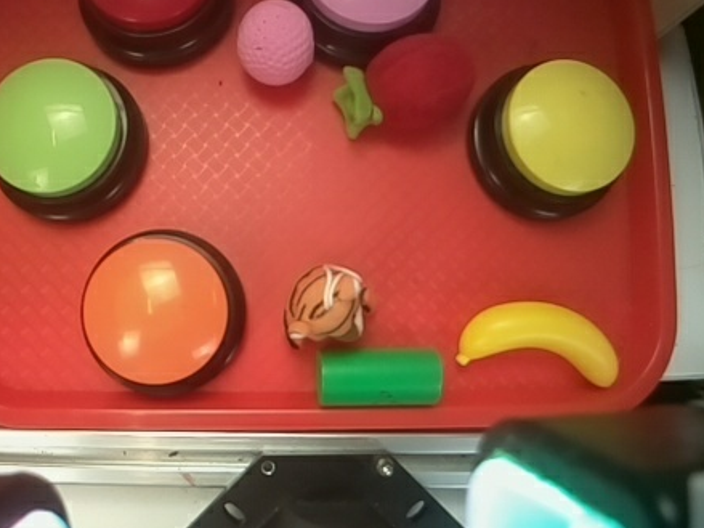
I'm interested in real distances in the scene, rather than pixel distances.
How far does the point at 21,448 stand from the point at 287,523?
5.90 inches

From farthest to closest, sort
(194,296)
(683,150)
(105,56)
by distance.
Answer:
(683,150) > (105,56) > (194,296)

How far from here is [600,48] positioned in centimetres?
33.5

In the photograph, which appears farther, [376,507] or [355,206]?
[355,206]

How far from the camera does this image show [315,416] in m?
0.269

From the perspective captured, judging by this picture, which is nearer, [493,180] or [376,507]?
[376,507]

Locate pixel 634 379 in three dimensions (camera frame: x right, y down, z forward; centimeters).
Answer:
(15.5, 6.3, 29.9)

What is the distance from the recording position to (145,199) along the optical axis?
281 millimetres

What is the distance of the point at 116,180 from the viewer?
0.265m

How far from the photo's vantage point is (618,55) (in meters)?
0.335

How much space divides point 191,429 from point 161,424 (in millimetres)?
16

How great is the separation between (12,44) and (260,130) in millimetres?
152

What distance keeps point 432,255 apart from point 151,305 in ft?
0.502

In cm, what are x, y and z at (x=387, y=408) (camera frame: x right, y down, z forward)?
(1.9, 7.4, 27.4)

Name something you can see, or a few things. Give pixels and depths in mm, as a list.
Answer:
- glossy curved yellow banana (539, 337): 284 mm

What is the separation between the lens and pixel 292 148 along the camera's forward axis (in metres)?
0.297

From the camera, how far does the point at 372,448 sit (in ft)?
0.906

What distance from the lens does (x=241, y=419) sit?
265 mm
